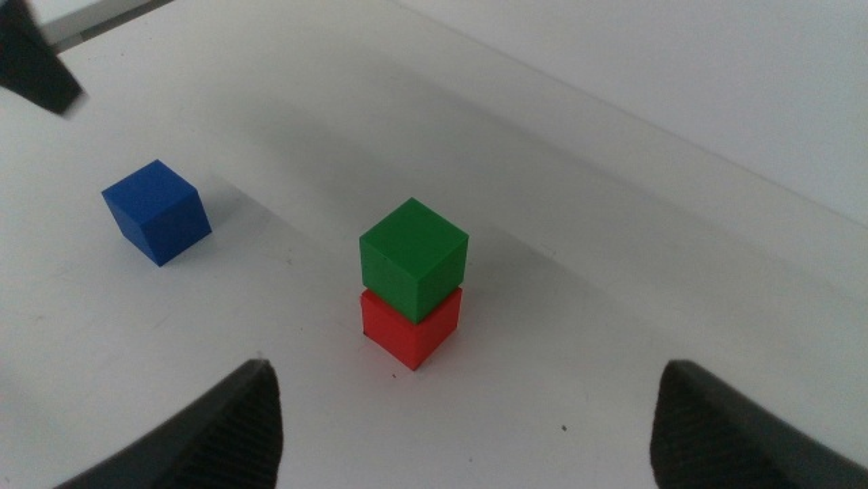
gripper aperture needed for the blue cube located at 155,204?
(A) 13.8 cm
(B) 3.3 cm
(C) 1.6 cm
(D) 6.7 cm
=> (D)
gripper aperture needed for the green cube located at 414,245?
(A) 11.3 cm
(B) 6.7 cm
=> (B)
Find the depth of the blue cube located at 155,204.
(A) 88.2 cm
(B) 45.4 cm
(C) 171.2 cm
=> (B)
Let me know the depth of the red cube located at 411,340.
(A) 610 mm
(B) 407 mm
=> (B)
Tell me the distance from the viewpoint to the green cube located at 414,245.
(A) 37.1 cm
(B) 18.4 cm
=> (A)
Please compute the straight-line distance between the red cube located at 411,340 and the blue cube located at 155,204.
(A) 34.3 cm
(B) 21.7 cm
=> (B)
